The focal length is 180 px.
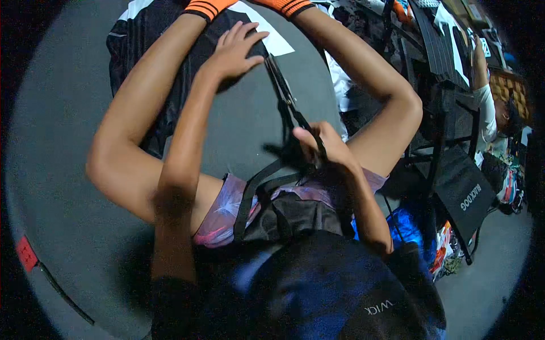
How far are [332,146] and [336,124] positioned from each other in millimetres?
123

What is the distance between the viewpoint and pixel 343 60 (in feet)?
0.983

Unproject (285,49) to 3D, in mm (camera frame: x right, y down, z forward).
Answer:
(27, -262, 298)

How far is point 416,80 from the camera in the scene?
0.382 meters

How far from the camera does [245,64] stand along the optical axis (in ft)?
0.893

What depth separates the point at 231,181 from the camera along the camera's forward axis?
1.197 ft

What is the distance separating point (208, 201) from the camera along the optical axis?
0.320m

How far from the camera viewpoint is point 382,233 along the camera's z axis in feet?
0.939

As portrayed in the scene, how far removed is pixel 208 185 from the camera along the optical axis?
13.85 inches

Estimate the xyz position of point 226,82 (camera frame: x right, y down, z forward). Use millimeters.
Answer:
(-95, -190, 322)

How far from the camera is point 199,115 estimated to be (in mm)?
232

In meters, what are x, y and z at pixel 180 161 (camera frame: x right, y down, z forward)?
(-0.135, -0.017, 0.229)

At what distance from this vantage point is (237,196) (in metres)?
0.358

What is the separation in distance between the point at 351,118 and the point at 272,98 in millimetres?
498

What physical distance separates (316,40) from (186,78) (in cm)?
29.3
